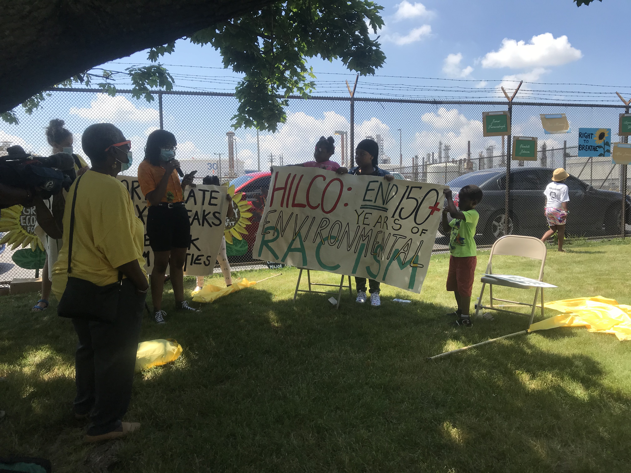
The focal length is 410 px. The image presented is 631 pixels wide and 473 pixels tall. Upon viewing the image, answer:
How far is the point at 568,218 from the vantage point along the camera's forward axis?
9.45 metres

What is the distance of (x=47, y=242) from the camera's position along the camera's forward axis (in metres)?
4.34

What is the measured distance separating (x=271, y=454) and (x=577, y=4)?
414 centimetres

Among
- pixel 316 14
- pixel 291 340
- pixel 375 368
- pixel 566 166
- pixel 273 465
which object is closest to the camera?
pixel 273 465

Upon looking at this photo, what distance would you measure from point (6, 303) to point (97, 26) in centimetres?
439

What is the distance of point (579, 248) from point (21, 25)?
973 cm

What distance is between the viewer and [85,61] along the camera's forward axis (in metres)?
2.28

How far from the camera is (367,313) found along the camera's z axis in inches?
173

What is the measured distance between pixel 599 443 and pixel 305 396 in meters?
1.64

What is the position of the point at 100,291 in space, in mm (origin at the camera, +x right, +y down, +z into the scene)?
(-1071, 275, 2037)

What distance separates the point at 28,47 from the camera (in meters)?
2.03

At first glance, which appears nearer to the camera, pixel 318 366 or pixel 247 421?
pixel 247 421

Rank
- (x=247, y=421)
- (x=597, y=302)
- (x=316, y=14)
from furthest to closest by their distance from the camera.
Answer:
1. (x=316, y=14)
2. (x=597, y=302)
3. (x=247, y=421)

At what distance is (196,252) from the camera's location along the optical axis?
5020 millimetres

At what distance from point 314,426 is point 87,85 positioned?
5.81 m

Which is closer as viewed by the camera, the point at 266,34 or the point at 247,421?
the point at 247,421

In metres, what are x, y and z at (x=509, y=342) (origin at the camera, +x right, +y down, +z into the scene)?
(1.69, 0.92, 3.57)

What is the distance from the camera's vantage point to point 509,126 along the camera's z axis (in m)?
8.35

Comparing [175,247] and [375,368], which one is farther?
[175,247]

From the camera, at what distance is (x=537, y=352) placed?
3336 mm

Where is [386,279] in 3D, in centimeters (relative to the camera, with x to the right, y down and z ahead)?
(73, 45, 425)

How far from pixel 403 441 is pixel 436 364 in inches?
39.2

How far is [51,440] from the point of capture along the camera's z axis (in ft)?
7.50
